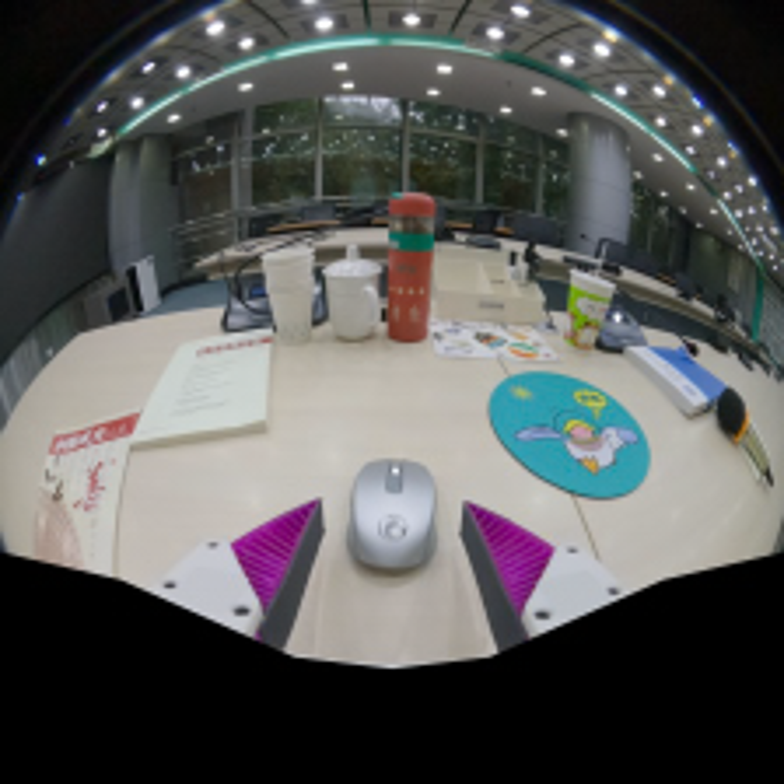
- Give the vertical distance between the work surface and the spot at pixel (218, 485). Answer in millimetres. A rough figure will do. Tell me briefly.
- It's 0 mm up.
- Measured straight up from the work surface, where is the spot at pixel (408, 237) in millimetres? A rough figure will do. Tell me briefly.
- Its height is 160 mm.
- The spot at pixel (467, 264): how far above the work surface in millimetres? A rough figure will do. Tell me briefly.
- It's 88 mm up.
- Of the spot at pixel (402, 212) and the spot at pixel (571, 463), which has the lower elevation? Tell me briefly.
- It's the spot at pixel (571, 463).
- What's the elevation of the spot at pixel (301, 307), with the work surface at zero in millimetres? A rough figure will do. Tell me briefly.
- Its height is 58 mm.
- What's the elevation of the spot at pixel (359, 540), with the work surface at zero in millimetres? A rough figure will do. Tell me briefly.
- It's 24 mm up.
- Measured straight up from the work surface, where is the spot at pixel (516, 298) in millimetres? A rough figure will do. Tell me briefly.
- It's 49 mm up.
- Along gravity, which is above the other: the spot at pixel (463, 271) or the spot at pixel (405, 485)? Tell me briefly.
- It's the spot at pixel (463, 271).
